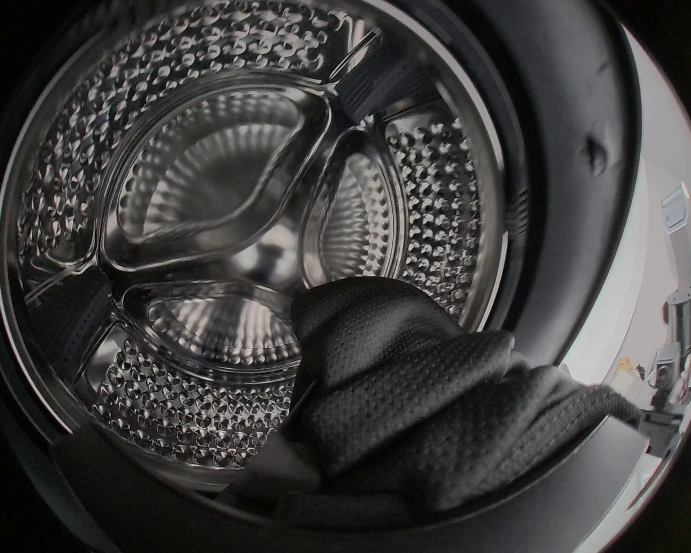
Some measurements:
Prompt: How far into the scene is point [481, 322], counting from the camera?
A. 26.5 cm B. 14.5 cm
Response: A

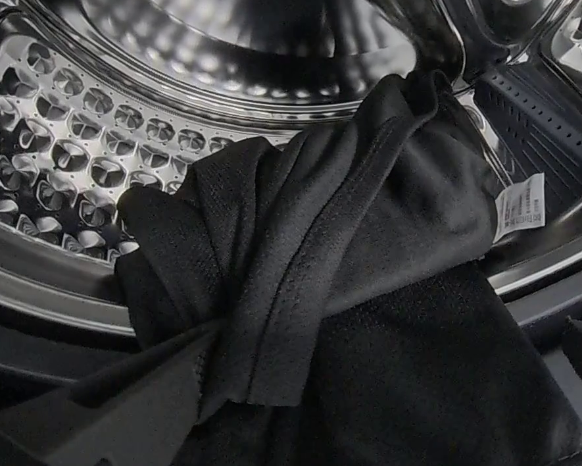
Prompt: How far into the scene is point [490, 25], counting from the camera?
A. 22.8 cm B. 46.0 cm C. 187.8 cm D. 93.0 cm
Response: A

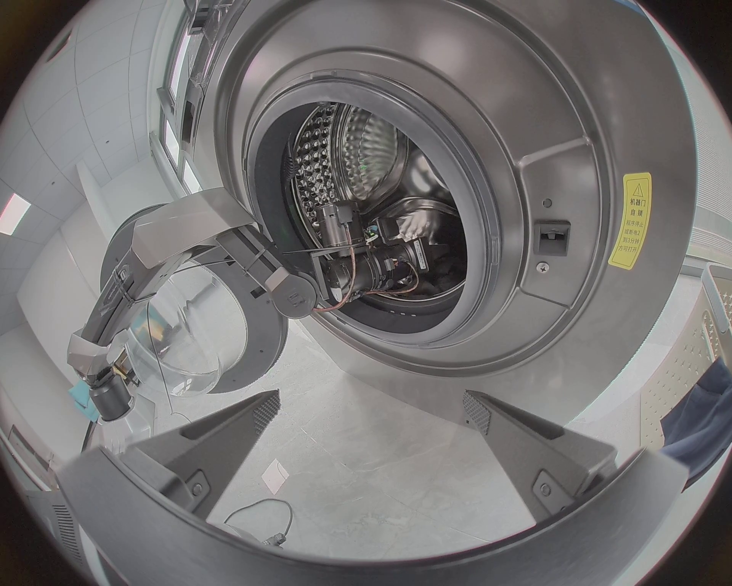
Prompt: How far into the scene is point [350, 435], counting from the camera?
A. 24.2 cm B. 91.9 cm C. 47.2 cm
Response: C

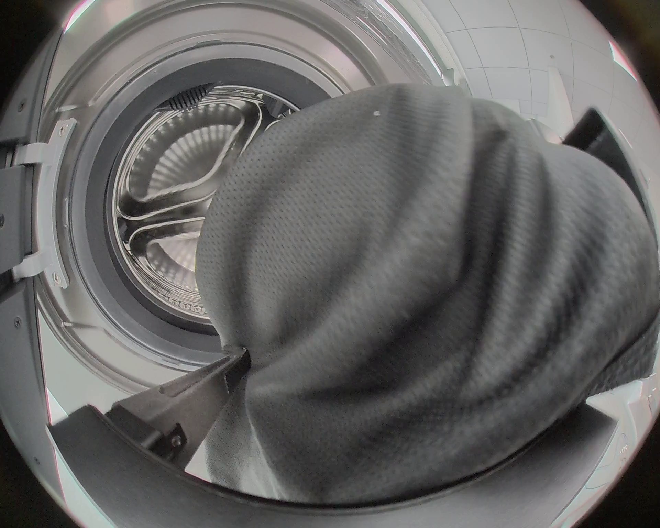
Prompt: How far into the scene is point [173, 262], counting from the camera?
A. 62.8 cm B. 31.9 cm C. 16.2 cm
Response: B

